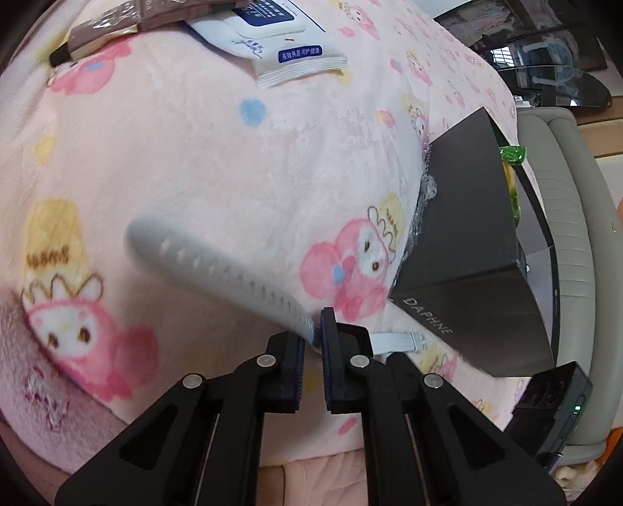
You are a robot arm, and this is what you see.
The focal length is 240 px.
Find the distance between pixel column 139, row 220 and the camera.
8.2 cm.
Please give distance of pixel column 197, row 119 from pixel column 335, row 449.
23.4 cm.
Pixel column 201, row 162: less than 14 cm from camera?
Yes.
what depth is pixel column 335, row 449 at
13.6 cm.
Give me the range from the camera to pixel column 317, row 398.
13.5 cm.
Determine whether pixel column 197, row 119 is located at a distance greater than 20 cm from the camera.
No.
